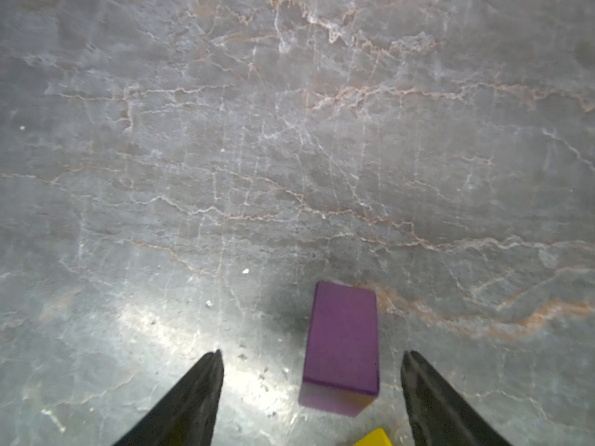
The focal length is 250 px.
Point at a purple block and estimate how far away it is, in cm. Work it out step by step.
Pixel: (340, 377)
Edge pixels: (307, 344), (378, 354)
Size in pixels = √((378 − 307)² + (354 − 344)²) = 72 px
Real size ≈ 2.9 cm
Depth = focal length × real size ÷ size in pixels = 250 × 2.9 ÷ 72 = 10.1 cm
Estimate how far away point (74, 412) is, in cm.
12.7
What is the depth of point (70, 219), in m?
0.129
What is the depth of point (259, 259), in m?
0.125
